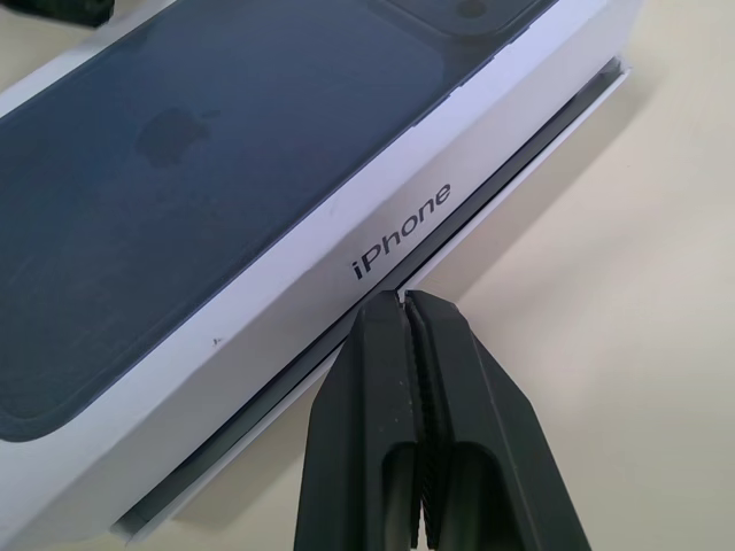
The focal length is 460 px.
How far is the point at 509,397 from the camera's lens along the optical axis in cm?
6.6

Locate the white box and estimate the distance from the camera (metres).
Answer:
[342,285], 0.096 metres

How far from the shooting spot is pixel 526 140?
0.124 meters

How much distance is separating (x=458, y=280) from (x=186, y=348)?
7.1cm

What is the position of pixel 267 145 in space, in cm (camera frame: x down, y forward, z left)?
(-2.7, 9.6, 2.0)

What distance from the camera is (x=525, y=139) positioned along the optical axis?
122mm

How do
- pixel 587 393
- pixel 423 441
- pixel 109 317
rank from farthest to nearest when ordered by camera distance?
pixel 587 393, pixel 109 317, pixel 423 441

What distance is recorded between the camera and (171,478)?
9.7 cm

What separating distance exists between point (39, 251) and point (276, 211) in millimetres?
49

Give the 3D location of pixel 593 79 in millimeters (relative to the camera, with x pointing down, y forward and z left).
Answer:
(-57, 130, -67)

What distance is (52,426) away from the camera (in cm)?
7.4

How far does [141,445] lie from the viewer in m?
0.079

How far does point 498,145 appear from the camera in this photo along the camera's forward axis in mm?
111

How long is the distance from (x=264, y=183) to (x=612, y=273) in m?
0.095

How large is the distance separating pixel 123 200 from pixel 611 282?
12.2 centimetres

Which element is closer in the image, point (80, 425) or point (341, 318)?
point (80, 425)

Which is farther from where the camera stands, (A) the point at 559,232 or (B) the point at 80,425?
(A) the point at 559,232

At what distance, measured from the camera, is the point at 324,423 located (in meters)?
0.064
